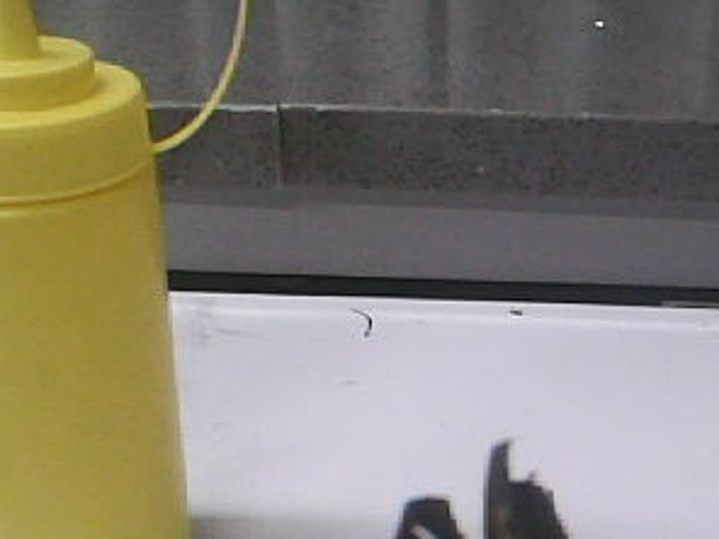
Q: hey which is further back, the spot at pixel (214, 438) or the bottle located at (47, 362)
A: The spot at pixel (214, 438) is the more distant one.
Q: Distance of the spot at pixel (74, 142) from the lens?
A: It's about 30.4 centimetres away.
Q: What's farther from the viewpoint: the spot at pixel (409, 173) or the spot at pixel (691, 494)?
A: The spot at pixel (409, 173), it's more distant.
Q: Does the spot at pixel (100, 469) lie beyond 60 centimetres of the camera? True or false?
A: false
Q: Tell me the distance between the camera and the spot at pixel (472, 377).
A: The spot at pixel (472, 377) sits about 50.5 centimetres away.
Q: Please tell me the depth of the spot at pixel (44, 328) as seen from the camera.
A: The camera is 31.9 centimetres from the spot at pixel (44, 328).
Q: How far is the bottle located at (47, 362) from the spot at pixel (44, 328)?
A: Straight line: 1.0 centimetres.
